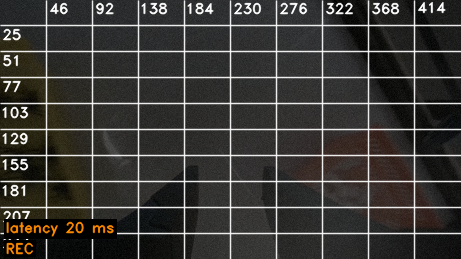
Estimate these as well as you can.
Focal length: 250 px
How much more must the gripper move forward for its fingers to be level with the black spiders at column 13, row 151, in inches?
4.3 inches.
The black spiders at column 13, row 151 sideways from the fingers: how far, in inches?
7.5 inches to the left.
